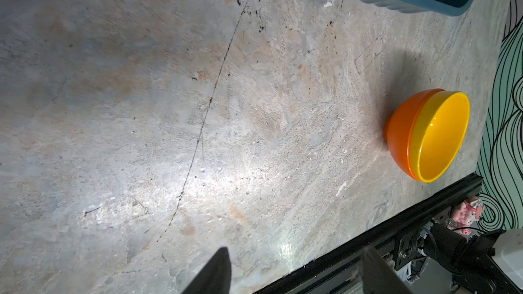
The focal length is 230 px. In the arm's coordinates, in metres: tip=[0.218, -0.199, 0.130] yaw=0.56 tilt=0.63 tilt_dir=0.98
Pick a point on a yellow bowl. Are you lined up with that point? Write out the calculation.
Yellow bowl: at (440, 126)
Where the gripper would land, going straight down: (212, 163)
Error right in the picture ~ 0.299 m
Error up in the picture ~ 0.003 m
Picture right, in the arm's axes = (cos(yaw), sin(yaw)) = (cos(0.56), sin(0.56)) = (0.847, 0.531)
Picture up, in the arm's axes = (-sin(yaw), cos(yaw)) = (-0.531, 0.847)
Move = error right * picture right + error up * picture up = 0.299 * (0.847, 0.531) + 0.003 * (-0.531, 0.847) = (0.252, 0.161) m
New position = tip + move = (0.218, -0.199) + (0.252, 0.161) = (0.470, -0.038) m
Length of the move = sqrt(0.252**2 + 0.161**2) = 0.299 m
Lined up (within 0.02 m)? 0.299 >= 0.02, so no
